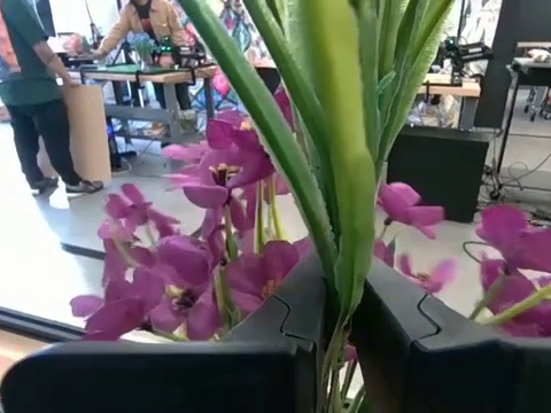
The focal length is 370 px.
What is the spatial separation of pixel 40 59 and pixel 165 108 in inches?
36.50

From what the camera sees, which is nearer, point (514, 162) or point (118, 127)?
point (514, 162)

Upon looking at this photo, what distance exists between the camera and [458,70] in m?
2.500

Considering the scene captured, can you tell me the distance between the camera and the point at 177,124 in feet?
10.828

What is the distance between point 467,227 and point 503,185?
59.4cm

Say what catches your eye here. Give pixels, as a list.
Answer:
- purple sprig (327,172)

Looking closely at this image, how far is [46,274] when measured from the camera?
2.156 metres

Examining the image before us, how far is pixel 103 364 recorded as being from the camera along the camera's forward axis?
1.39 inches

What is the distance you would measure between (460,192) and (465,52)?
3.319 ft

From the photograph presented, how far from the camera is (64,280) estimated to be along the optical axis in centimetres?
209.0

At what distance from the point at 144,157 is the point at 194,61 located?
1.075 metres

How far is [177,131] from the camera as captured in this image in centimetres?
331.1

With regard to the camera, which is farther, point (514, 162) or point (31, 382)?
point (514, 162)

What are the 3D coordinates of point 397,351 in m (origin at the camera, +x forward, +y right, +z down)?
(0.063, 0.021, 0.025)

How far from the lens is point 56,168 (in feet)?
9.992

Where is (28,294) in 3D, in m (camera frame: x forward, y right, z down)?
(2.010, -1.255, 0.448)

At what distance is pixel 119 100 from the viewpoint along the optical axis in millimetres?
3555

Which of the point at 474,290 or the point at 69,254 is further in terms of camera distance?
the point at 69,254
